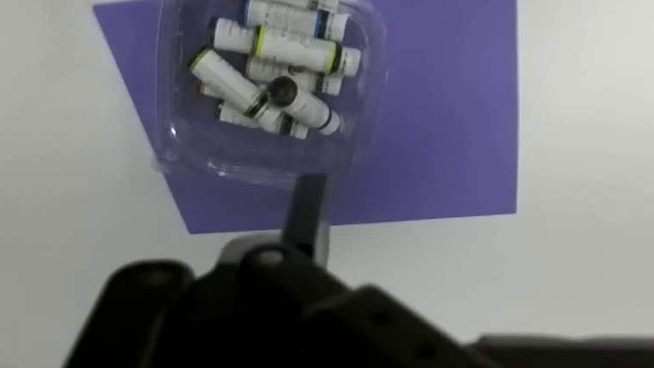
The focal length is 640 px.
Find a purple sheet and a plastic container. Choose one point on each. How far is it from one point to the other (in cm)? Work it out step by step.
Purple sheet: pixel (449, 90), depth ~ 53.5 cm
Plastic container: pixel (227, 154), depth ~ 58.1 cm
Difference in the image plane ~ 20.6 cm
Depth difference = 58.1 - 53.5 = 4.6 cm
Distance = sqrt(difference in the image plane**2 + depth difference**2) = sqrt(20.6**2 + 4.6**2) = 21.1 cm
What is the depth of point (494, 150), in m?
0.575
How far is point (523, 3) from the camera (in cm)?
48.5
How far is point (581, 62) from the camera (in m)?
0.518
